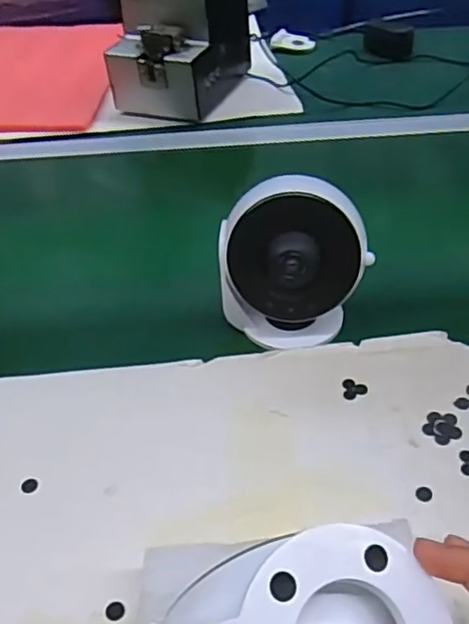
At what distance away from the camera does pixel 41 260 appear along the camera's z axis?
1.31 m

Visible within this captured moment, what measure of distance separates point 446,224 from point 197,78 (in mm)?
746

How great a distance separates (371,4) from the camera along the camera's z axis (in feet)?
3.75

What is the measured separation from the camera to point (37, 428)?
0.42 meters

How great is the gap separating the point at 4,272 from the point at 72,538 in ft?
3.32

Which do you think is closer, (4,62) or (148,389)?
(148,389)

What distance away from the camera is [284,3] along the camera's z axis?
43.99 inches

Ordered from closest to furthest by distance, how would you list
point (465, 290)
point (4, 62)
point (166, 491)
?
point (166, 491) → point (4, 62) → point (465, 290)

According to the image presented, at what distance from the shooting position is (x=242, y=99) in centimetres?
87.1

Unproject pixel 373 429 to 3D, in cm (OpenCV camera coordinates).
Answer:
(9.8, 8.3, 41.4)

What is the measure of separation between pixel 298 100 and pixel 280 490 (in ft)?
2.06

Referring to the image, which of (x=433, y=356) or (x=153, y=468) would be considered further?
(x=433, y=356)

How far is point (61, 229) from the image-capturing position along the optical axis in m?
1.31

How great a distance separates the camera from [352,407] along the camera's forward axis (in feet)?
1.41

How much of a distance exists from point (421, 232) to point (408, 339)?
38.26 inches

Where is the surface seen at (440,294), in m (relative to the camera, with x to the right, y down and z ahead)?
(0.470, -0.038, 1.353)

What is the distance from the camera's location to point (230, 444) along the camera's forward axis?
16.20 inches

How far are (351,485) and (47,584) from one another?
0.20m

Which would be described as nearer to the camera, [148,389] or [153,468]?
[153,468]

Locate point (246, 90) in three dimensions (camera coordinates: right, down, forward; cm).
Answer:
(1.8, -31.5, 88.1)

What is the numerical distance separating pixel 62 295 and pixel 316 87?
77.8 cm

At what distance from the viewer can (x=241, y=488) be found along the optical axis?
1.267 feet

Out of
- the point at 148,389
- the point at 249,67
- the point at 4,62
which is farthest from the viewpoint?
the point at 4,62
